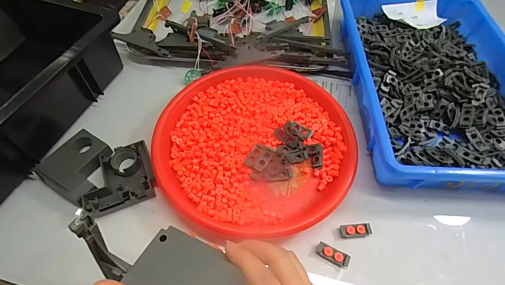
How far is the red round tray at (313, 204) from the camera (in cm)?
37.0
